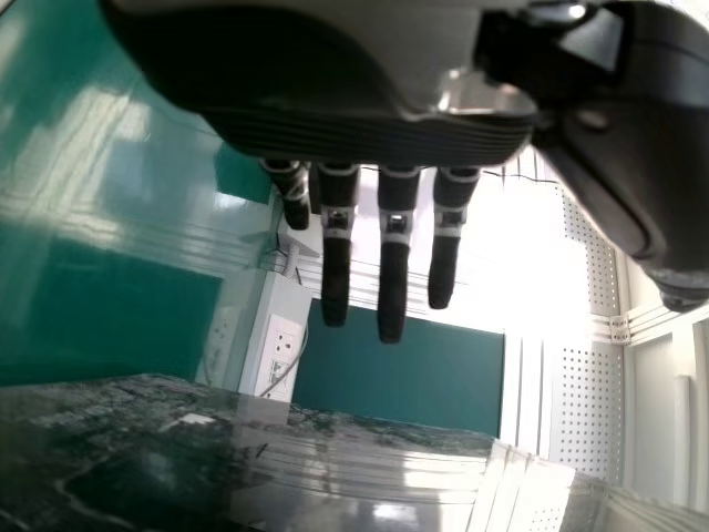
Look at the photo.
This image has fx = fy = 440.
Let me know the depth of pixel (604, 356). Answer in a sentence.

Pixel (604, 356) sits 96.7 cm from the camera.

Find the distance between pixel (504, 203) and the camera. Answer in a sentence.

The estimated depth of pixel (504, 203) from the camera is 109.6 cm.

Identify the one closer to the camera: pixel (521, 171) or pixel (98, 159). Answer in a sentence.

Between pixel (521, 171) and pixel (98, 159), the one closer to the camera is pixel (98, 159).

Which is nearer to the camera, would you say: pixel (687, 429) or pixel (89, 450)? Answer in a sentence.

Of pixel (687, 429) and pixel (89, 450), nearest the camera position is pixel (89, 450).

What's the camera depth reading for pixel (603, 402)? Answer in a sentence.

Pixel (603, 402) has a depth from the camera of 91.4 cm.

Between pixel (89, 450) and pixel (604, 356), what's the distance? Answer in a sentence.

The real-world distance between pixel (89, 450) and pixel (604, 356) is approximately 112.2 cm.

